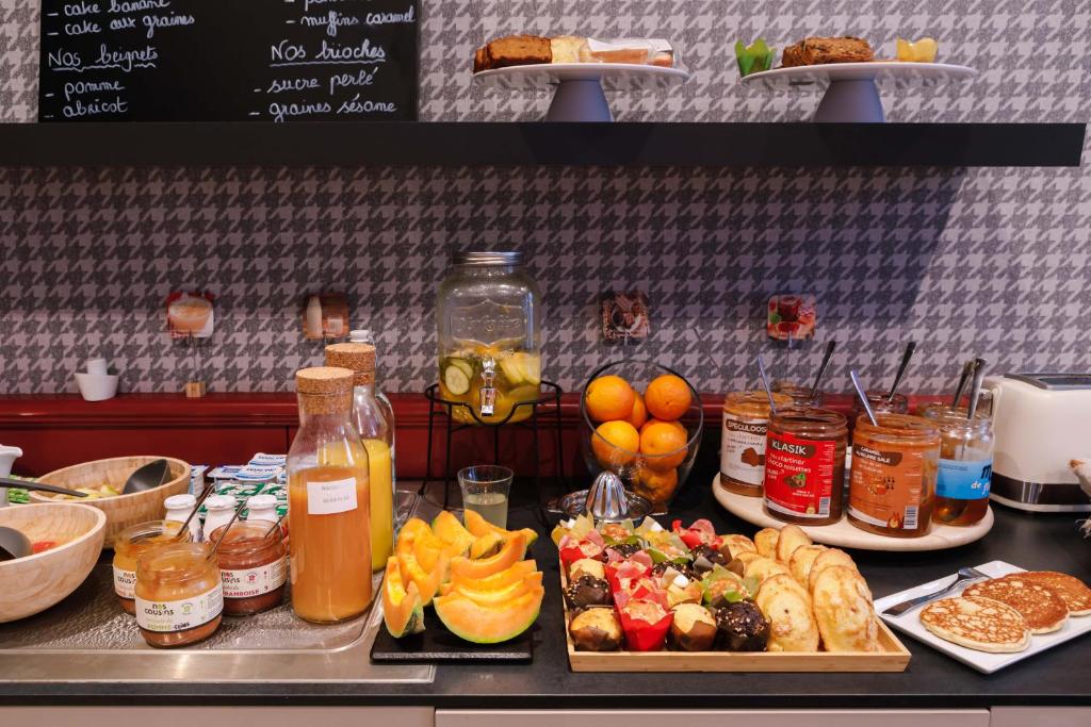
- depth at the orange juice bottle seen at (327, 501) (millimeters): 1174
- the orange juice bottle seen at (327, 501) max extent (millimeters): 279
- max dimension of the white cake stand seen at (855, 533) (millimeters): 346
- the white cake stand seen at (855, 533) distance from lens (millimeters): 1378
- the tray of mini desserts seen at (716, 600) longest dimension (millimeters): 377
- the orange juice bottle seen at (327, 501) aperture needed (millimeters): 89
